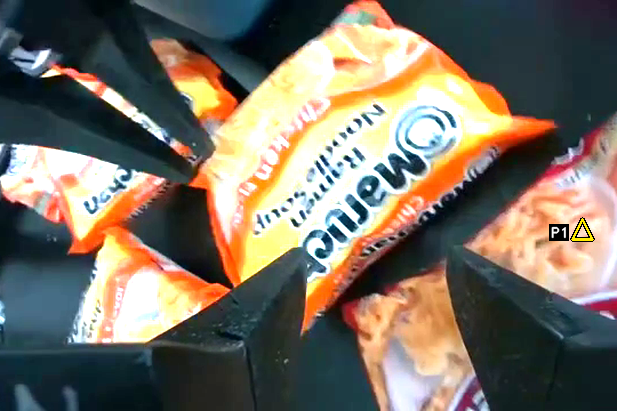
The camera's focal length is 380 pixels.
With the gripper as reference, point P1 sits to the right.
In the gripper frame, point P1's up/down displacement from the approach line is 1.5cm up.
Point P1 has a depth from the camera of 9.9cm.
